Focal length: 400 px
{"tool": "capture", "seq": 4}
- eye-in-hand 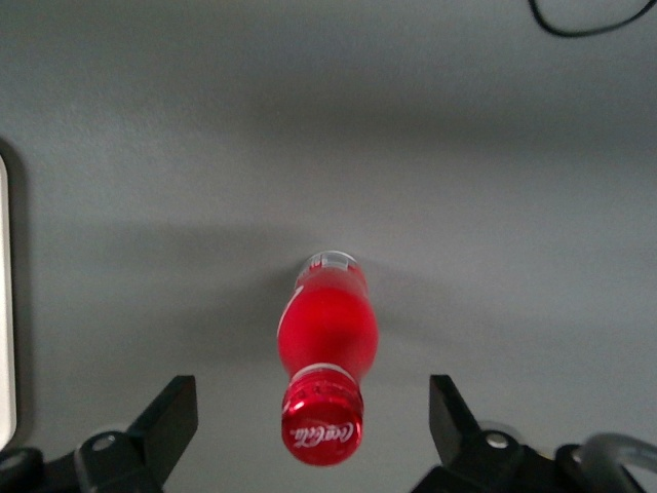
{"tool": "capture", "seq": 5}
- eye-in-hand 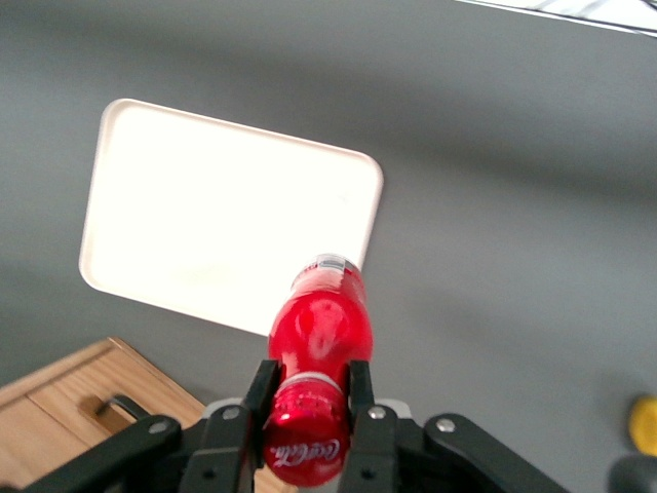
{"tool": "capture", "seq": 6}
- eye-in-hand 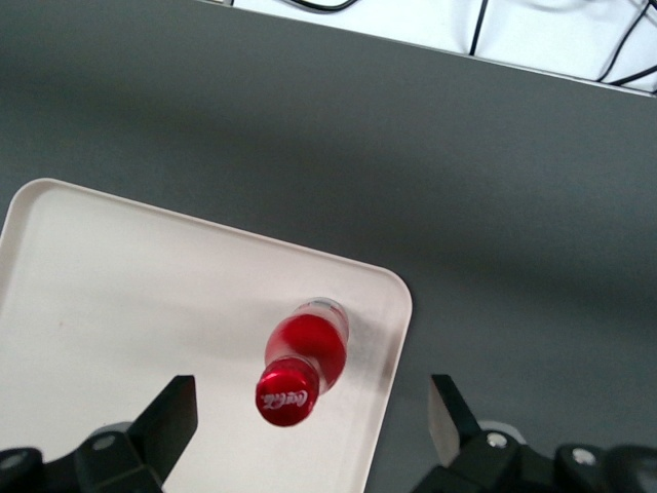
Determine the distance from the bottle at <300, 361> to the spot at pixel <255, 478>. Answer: 23.0 cm
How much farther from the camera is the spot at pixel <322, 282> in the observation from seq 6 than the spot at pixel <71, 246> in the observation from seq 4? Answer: 6.3 cm
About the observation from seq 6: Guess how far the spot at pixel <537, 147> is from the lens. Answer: 35.8 cm
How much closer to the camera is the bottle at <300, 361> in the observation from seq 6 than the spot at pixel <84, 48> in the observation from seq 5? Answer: 32.1 cm
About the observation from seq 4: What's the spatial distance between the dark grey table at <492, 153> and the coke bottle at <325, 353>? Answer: 20.9 cm
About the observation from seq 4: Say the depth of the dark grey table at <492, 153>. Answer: 28.6 cm
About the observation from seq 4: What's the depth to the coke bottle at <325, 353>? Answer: 15.4 cm
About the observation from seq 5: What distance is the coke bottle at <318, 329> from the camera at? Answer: 15.5 cm
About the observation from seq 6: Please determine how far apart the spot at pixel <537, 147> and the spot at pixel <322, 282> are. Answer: 23.1 cm
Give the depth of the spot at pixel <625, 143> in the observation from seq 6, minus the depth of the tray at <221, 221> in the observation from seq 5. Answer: -16.6 cm
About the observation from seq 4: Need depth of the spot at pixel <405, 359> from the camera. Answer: 30.9 cm
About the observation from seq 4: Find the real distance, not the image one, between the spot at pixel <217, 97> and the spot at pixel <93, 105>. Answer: 8.8 cm
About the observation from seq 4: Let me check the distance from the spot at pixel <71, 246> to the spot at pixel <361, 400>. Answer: 26.7 cm
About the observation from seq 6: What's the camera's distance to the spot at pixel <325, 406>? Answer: 35.4 cm
